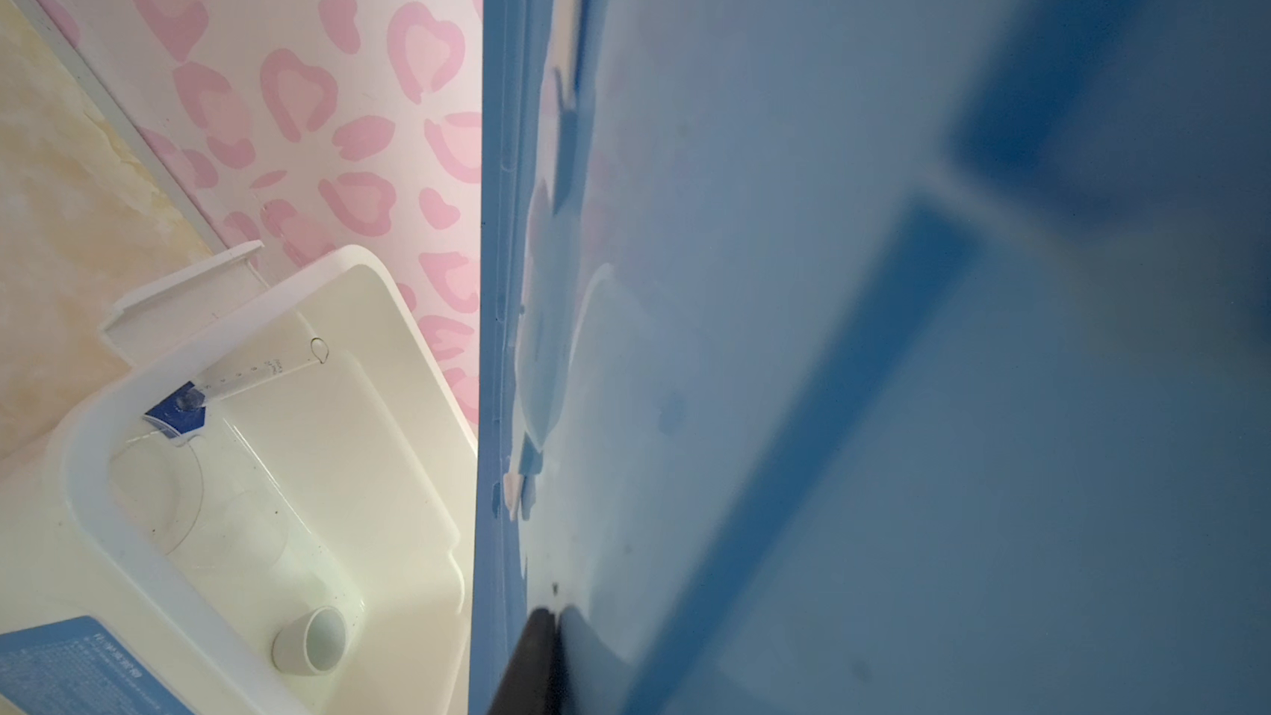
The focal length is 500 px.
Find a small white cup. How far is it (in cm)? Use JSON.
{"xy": [312, 640], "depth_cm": 38.5}
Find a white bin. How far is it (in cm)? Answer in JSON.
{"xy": [207, 531], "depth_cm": 36.3}
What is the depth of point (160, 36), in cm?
38.3
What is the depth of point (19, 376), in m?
0.29
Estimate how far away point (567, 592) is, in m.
0.09
